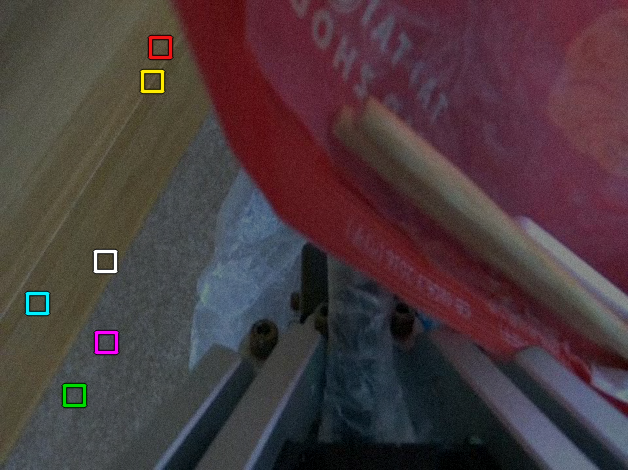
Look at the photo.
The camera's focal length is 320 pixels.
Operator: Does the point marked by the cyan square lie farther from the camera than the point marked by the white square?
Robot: no
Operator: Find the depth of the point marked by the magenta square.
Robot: The camera is 0.356 m from the point marked by the magenta square.
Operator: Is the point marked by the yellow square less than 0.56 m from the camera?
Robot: yes
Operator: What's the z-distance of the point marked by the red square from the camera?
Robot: The depth is 0.361 m.
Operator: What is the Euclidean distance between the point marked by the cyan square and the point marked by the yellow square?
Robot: It's about 0.208 m.
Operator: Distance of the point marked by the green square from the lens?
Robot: Close to 0.342 m.
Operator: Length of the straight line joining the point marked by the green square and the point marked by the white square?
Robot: Approximately 0.114 m.
